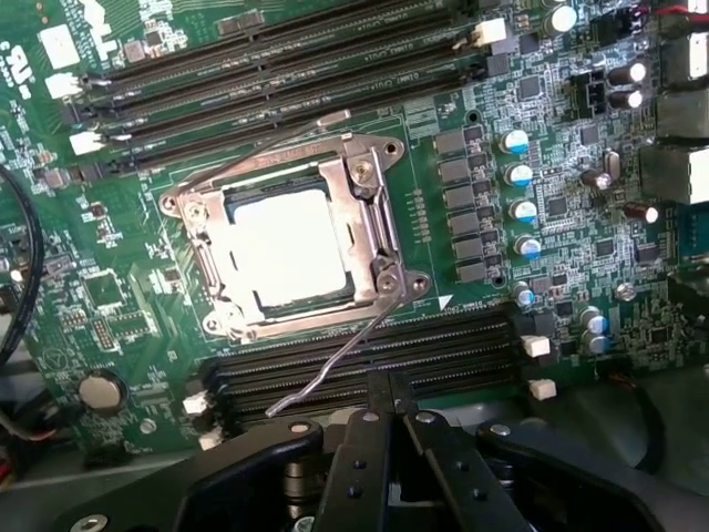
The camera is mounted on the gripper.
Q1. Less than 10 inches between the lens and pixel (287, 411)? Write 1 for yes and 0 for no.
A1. 1

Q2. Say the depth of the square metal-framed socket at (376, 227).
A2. 6.7 inches

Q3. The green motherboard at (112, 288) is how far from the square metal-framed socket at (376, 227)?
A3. 4.8 inches

